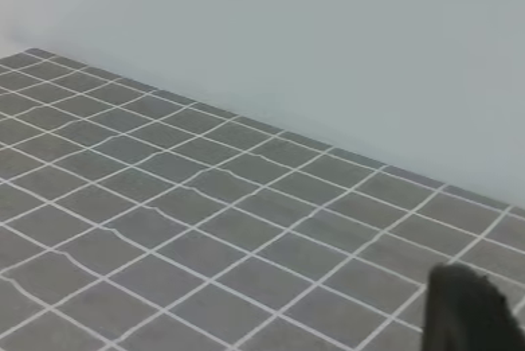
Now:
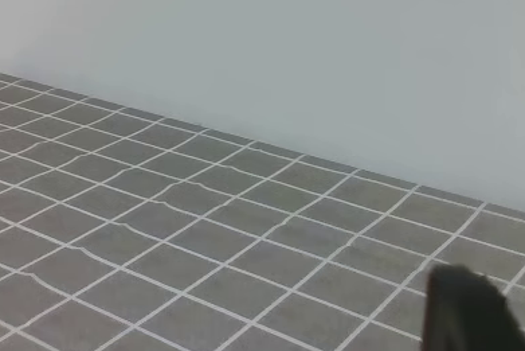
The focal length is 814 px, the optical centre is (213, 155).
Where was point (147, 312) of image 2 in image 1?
[175, 297]
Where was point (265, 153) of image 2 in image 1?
[293, 144]
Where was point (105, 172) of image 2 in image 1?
[137, 155]
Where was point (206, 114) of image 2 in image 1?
[237, 101]
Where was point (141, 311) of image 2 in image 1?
[170, 296]
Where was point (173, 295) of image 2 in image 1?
[202, 281]
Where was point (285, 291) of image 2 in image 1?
[310, 283]
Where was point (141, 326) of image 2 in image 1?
[170, 310]
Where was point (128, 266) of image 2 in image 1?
[158, 251]
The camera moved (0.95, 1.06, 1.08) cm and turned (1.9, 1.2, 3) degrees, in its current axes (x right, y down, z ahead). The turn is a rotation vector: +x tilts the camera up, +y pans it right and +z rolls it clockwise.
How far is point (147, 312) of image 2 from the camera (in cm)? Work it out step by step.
In image 1: (175, 297)
Lens distortion: small
Corrected for the turn = (175, 297) rotated by (-1.9, -1.2, -3) degrees = (166, 327)
Shift in x = 166 - 147 = 19 px
Pixels from centre = 166 - 213 = -47 px
Depth = (focal length · move right - pixels from centre · move ahead) / shift = (814 · 0.95 - (-47) · 1.08) / 19 = (773.3 - (-50.76)) / 19 = 824.06 / 19 = 43.4 cm
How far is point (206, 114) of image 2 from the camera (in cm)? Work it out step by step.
In image 1: (237, 101)
Lens distortion: small
Corrected for the turn = (237, 101) rotated by (-1.9, -1.2, -3) degrees = (218, 127)
Shift in y = 127 - 114 = 13 px
Pixels from centre = 127 - 155 = -28 px
Depth = (focal length · move down - pixels from centre · move ahead) / shift = (814 · 1.06 - (-28) · 1.08) / 13 = (862.84 - (-30.24)) / 13 = 893.08 / 13 = 68.7 cm
